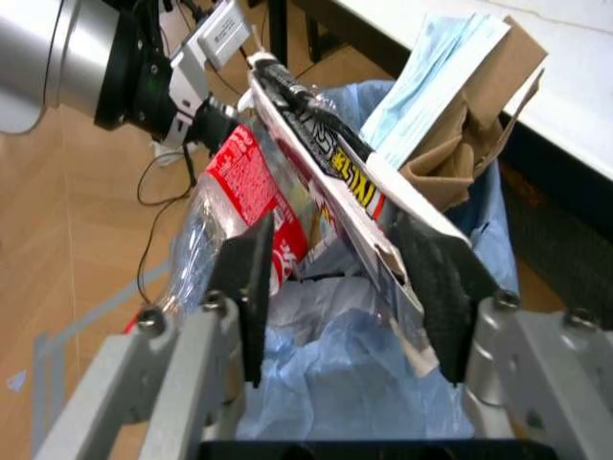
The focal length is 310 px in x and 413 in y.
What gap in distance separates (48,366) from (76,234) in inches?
19.30

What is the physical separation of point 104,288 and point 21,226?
674 mm

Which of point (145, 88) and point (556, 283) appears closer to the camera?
point (145, 88)

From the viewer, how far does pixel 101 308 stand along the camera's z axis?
1.24 m

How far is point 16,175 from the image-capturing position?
176.9 cm

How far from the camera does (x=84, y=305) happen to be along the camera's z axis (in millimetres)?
1256

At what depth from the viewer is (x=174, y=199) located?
1.49 meters

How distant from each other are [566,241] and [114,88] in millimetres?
1184

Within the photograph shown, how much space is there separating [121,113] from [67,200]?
5.622ft

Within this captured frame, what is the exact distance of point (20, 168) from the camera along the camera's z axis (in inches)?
70.93

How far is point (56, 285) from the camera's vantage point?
1330 mm

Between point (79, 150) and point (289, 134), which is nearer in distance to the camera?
point (289, 134)

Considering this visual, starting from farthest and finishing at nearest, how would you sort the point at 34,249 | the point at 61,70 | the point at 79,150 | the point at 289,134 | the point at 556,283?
the point at 79,150, the point at 34,249, the point at 556,283, the point at 61,70, the point at 289,134

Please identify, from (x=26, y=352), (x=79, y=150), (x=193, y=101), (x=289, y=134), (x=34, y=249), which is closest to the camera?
(x=289, y=134)

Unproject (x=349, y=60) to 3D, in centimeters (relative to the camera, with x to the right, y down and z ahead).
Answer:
(27.0, -73.8, 180.4)

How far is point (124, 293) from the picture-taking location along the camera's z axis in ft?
4.12

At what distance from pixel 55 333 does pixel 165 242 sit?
484 millimetres

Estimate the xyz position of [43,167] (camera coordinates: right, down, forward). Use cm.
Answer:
(-149.9, -27.0, 177.6)

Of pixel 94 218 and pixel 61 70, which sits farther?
pixel 94 218

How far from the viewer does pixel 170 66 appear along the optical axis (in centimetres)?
26.5

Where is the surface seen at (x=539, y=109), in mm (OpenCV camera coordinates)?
(177, -67, 229)

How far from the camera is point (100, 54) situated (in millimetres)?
228

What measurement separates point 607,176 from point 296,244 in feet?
0.66
